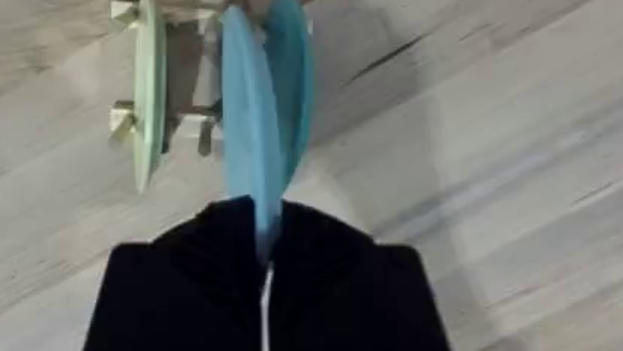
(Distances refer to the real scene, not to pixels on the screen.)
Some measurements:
How far do you reckon the point at (x=613, y=145) is from the point at (x=51, y=33)?
Answer:
40.7 centimetres
From where the camera is, is the point at (x=489, y=35) the more distant one compared to the teal plate located at (x=291, y=62)? Reply YES or NO.
Answer:
YES
Which object lies further away from the lens, the point at (x=289, y=142) or the point at (x=613, y=145)?
Answer:
the point at (x=613, y=145)
What's the depth of the point at (x=51, y=33) in this frame?
Answer:
34.2 centimetres
The point at (x=491, y=45) vs the point at (x=584, y=223), which is nearer the lens?
Answer:
the point at (x=491, y=45)
